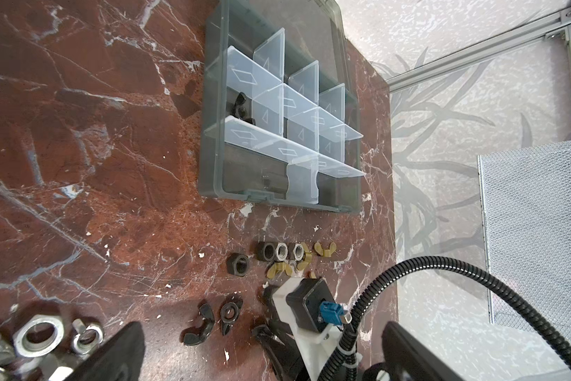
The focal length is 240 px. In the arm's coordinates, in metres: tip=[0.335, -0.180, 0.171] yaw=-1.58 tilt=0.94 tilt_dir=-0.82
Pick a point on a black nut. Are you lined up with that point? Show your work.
Black nut: at (237, 261)
Going straight down, the gripper lands at: (133, 281)
Error right in the picture: about 0.110 m
Error up in the picture: about 0.007 m
Picture right, in the arm's axes = (cos(yaw), sin(yaw)) = (cos(-1.58), sin(-1.58)) = (-0.009, -1.000)
Picture up, in the arm's axes = (-sin(yaw), cos(yaw)) = (1.000, -0.009)
Move = error right * picture right + error up * picture up = 0.110 * (-0.009, -1.000) + 0.007 * (1.000, -0.009) = (0.006, -0.110) m
Target = tip + move = (0.335, -0.180) + (0.006, -0.110) = (0.341, -0.290) m
Length of the move = sqrt(0.006^2 + (-0.110)^2) = 0.110 m
Lined up (within 0.02 m)? 0.110 >= 0.02, so no
